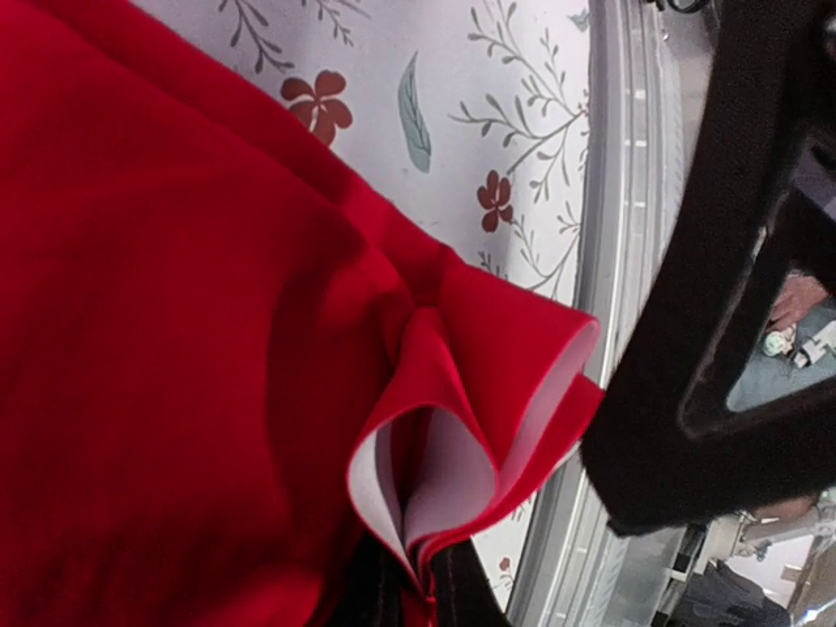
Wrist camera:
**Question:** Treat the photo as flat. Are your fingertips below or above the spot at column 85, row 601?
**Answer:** above

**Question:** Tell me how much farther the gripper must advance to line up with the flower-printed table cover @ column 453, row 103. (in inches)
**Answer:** approx. 2.5 in

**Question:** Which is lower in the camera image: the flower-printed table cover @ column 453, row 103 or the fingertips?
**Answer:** the fingertips

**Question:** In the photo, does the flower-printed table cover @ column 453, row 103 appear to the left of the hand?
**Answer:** nope

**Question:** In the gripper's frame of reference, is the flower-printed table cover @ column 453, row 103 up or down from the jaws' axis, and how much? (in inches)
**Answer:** up by 3.5 in

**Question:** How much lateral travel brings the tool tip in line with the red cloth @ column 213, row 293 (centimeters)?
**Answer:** left by 3.0 cm

